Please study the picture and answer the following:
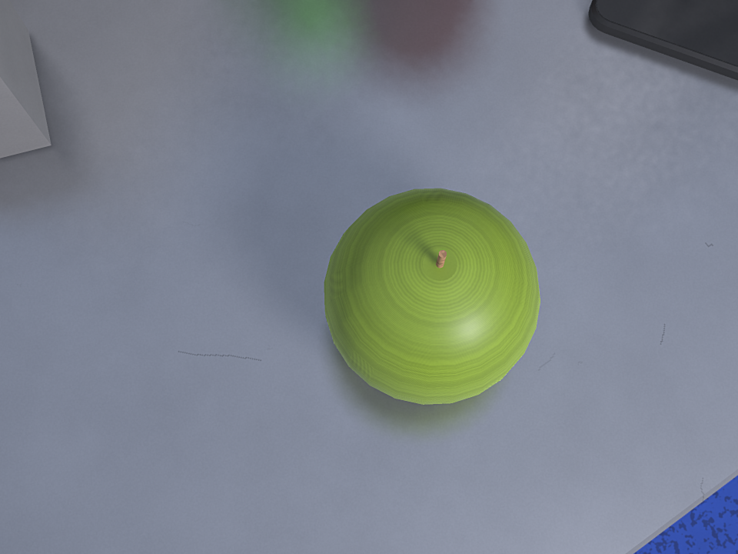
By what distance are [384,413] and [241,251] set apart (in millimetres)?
88

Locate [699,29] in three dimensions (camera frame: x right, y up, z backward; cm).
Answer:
(14.5, 10.8, -37.9)

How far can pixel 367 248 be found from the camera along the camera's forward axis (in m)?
0.286

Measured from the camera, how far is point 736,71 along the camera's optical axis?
1.228ft

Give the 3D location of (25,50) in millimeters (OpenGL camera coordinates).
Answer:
(-146, 96, -367)

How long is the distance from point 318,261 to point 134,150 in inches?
3.66

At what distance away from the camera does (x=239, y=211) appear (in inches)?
14.14

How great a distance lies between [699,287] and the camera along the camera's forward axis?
351 mm

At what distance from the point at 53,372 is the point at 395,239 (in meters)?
0.151

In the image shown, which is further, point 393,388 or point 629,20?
point 629,20

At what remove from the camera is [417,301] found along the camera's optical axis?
10.85 inches

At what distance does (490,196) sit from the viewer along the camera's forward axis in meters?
0.362

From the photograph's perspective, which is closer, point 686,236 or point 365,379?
point 365,379

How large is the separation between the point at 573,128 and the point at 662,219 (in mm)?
54

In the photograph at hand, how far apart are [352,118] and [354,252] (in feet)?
0.338

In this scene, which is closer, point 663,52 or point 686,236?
point 686,236

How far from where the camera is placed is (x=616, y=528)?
1.056 ft

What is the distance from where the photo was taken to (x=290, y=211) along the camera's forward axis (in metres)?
0.359

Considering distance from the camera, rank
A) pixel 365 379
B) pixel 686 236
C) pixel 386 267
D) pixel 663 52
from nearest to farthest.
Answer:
pixel 386 267 < pixel 365 379 < pixel 686 236 < pixel 663 52

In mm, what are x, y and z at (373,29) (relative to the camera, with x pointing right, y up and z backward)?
(2, 111, -387)

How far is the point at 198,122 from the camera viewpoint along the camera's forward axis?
371 millimetres

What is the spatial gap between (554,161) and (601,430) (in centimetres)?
11.4

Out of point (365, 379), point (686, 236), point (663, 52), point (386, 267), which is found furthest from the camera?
point (663, 52)
